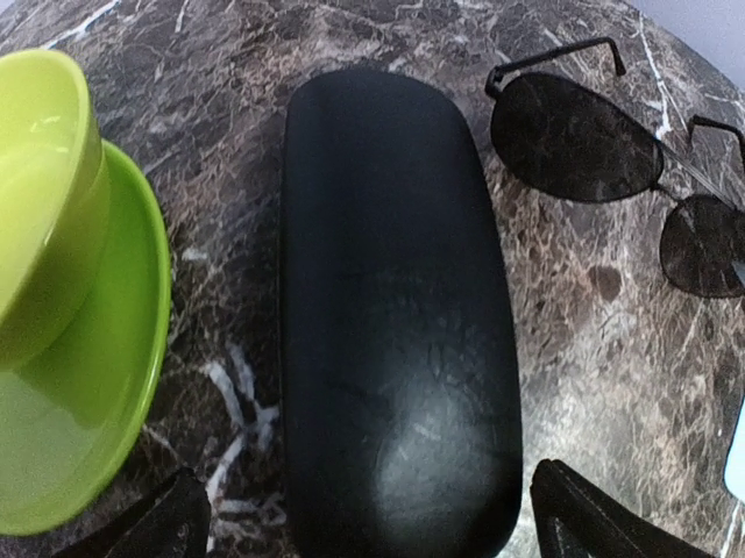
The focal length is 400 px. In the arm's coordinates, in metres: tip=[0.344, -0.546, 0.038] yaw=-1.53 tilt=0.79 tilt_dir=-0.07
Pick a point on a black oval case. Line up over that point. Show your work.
Black oval case: pixel (402, 384)
Going straight down, the gripper lands at: (372, 492)
Offset right in the image ≈ 0.004 m
Offset up in the image ≈ 0.026 m
Image right, in the arm's axes = (cos(yaw), sin(yaw)) = (cos(-1.53), sin(-1.53)) = (0.041, -0.999)
Image up, in the arm's axes = (-sin(yaw), cos(yaw)) = (0.999, 0.041)
Move = offset right * image right + offset up * image up = 0.004 * (0.041, -0.999) + 0.026 * (0.999, 0.041) = (0.026, -0.003) m
Target = tip + move = (0.344, -0.546) + (0.026, -0.003) = (0.370, -0.549) m
Length of the move = sqrt(0.026^2 + (-0.003)^2) = 0.026 m
Lined up before moving (within 0.02 m)? 0.026 >= 0.02, so no
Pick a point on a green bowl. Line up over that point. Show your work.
Green bowl: pixel (35, 124)
Going straight down, the gripper lands at: (372, 492)
Offset right in the image ≈ -0.126 m
Offset up in the image ≈ 0.110 m
Image right, in the arm's axes = (cos(yaw), sin(yaw)) = (cos(-1.53), sin(-1.53)) = (0.041, -0.999)
Image up, in the arm's axes = (-sin(yaw), cos(yaw)) = (0.999, 0.041)
Move = offset right * image right + offset up * image up = -0.126 * (0.041, -0.999) + 0.110 * (0.999, 0.041) = (0.105, 0.130) m
Target = tip + move = (0.344, -0.546) + (0.105, 0.130) = (0.449, -0.416) m
Length of the move = sqrt(0.105^2 + 0.130^2) = 0.167 m
Lined up before moving (within 0.02 m)? 0.167 >= 0.02, so no
